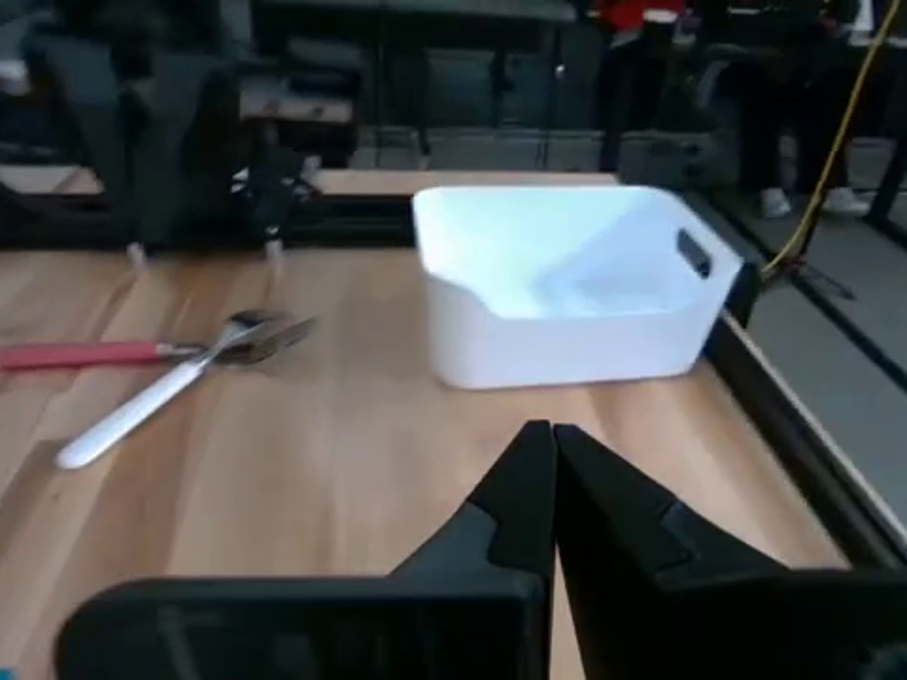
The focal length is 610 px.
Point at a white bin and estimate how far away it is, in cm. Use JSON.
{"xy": [567, 284], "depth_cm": 48.2}
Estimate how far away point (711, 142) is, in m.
3.408
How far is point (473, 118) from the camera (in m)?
3.543
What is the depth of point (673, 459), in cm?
34.9
